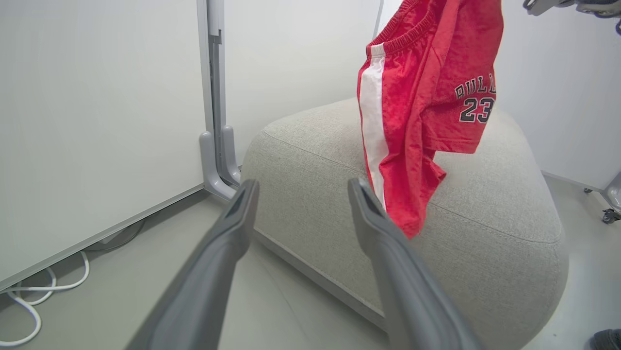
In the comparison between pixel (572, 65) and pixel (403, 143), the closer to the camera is pixel (403, 143).
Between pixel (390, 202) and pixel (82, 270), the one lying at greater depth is pixel (82, 270).
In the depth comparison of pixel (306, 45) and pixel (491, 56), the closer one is pixel (491, 56).
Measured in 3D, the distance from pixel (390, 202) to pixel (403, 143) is 8 cm.
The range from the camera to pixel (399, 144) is 32 cm.
